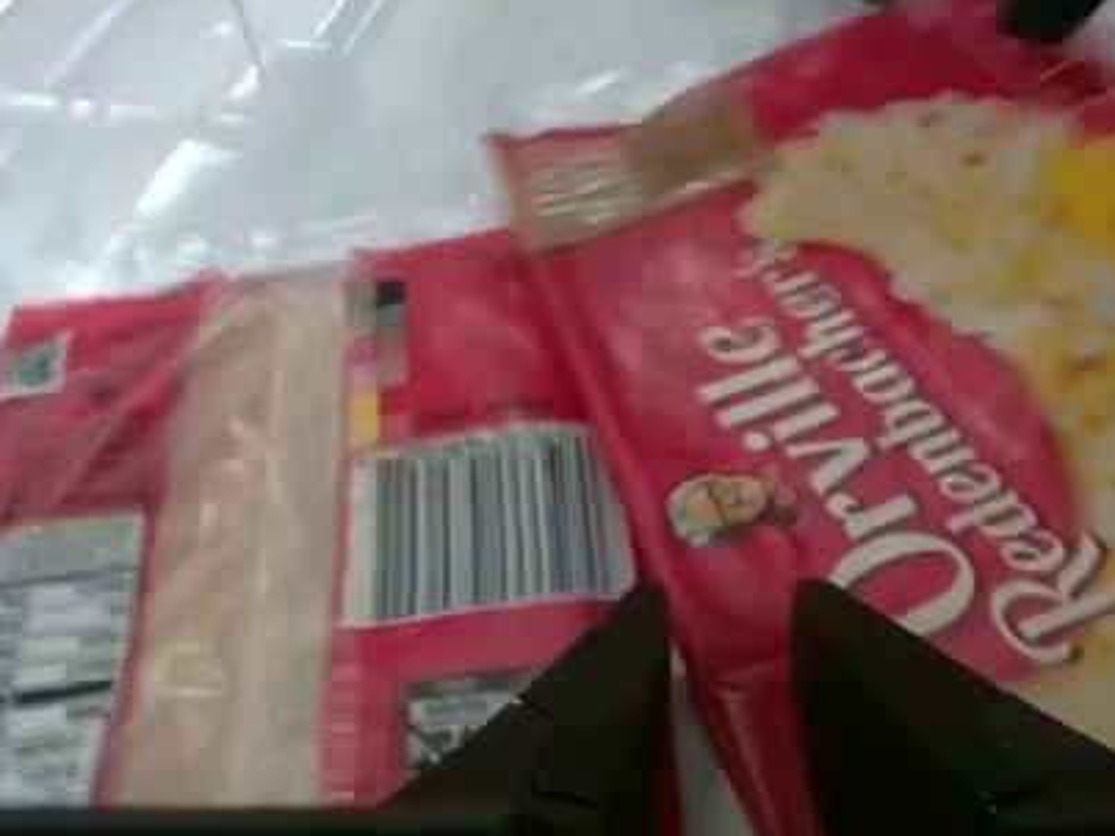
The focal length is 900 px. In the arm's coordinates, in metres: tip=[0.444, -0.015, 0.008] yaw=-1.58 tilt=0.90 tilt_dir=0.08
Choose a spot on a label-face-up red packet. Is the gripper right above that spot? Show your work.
Label-face-up red packet: at (892, 499)
Going straight down, the gripper lands at: (732, 635)
Offset right in the picture ≈ 0.020 m
Offset up in the picture ≈ 0.014 m
Picture right, in the arm's axes = (cos(yaw), sin(yaw)) = (cos(-1.58), sin(-1.58)) = (-0.009, -1.000)
Picture up, in the arm's axes = (-sin(yaw), cos(yaw)) = (1.000, -0.009)
Move = offset right * picture right + offset up * picture up = 0.020 * (-0.009, -1.000) + 0.014 * (1.000, -0.009) = (0.014, -0.020) m
Target = tip + move = (0.444, -0.015) + (0.014, -0.020) = (0.458, -0.035) m
Distance to move = sqrt(0.014^2 + (-0.020)^2) = 0.024 m
Lined up (within 0.02 m)? 0.024 >= 0.02, so no
